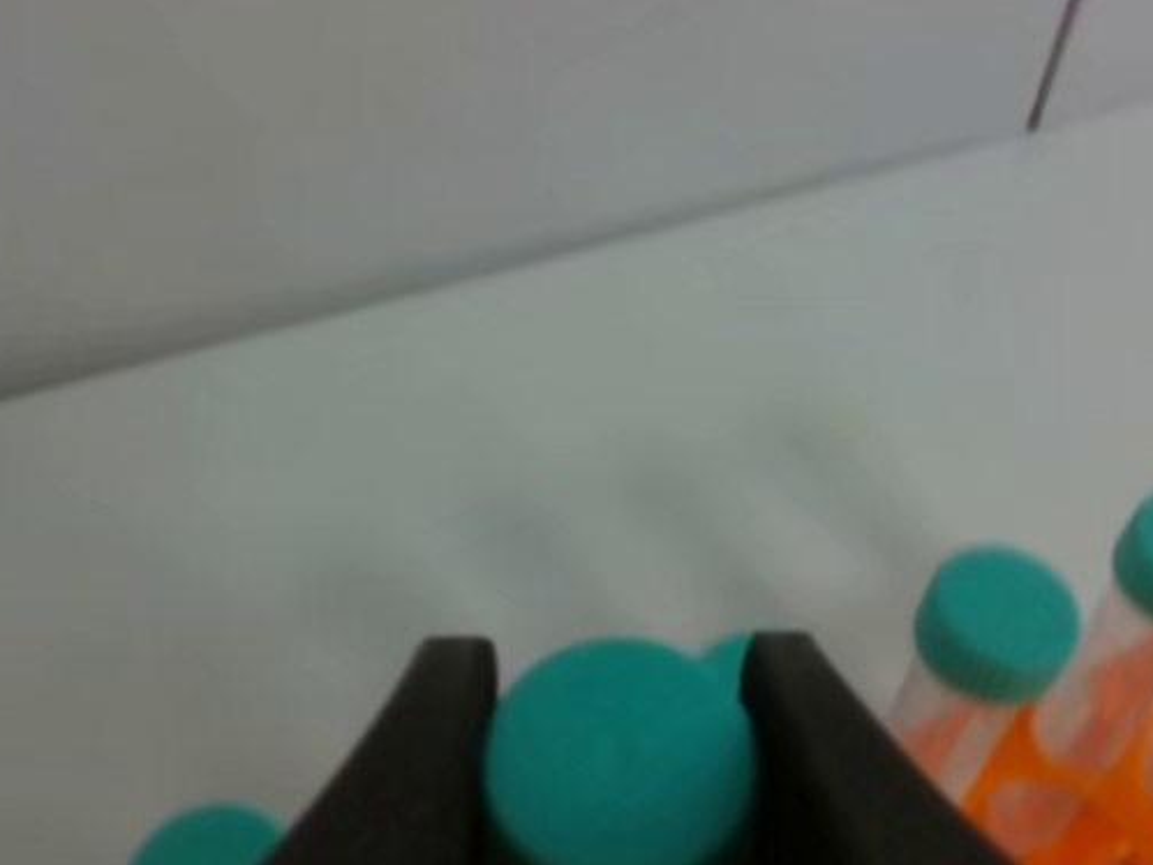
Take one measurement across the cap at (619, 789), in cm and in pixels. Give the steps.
True size ≈ 1.8 cm
Endpoints: (486, 789), (752, 789)
Apparent size = 752 − 486 = 266 px
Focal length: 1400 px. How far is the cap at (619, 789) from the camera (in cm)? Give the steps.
Distance = focal length × true size / apparent size = 1400 × 1.8 / 266 = 9.5 cm
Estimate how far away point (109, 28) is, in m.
0.33
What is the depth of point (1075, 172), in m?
0.46
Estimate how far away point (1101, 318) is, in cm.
41.4
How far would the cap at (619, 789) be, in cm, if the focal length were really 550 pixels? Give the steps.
Distance = focal length × true size / apparent size = 550 × 1.8 / 266 = 3.7 cm
